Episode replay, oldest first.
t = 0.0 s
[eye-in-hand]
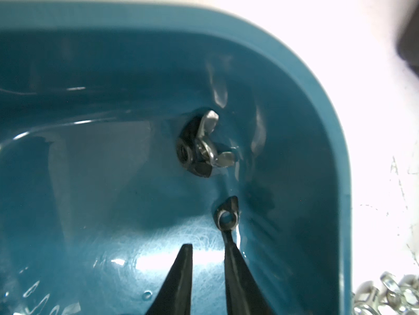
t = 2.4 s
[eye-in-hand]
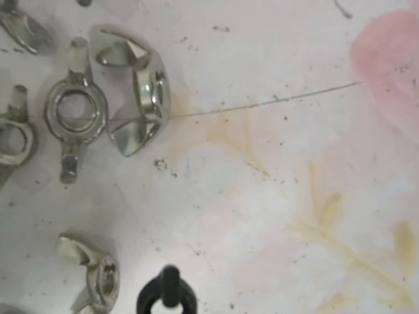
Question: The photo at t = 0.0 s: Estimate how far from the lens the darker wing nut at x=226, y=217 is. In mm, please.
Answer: 118

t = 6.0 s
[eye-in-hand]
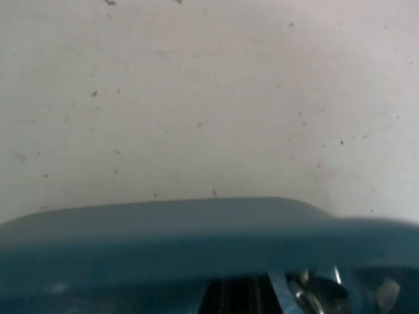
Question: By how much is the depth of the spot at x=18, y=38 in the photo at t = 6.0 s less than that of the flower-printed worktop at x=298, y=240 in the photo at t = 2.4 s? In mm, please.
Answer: 58

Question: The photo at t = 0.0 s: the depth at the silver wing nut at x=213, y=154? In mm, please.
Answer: 101

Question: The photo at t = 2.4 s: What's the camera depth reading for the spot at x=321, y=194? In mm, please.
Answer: 154

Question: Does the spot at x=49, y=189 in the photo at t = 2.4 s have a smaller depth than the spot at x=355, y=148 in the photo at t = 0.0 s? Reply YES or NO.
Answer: YES

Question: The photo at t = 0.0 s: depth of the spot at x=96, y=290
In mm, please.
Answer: 108

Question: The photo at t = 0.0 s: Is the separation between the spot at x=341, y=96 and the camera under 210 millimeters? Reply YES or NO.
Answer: YES

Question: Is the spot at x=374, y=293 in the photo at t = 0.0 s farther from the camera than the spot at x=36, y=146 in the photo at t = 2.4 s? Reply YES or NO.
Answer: YES

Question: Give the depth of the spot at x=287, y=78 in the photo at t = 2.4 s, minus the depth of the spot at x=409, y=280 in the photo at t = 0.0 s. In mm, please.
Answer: -33

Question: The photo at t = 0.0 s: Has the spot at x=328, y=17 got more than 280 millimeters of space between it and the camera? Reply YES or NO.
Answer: NO

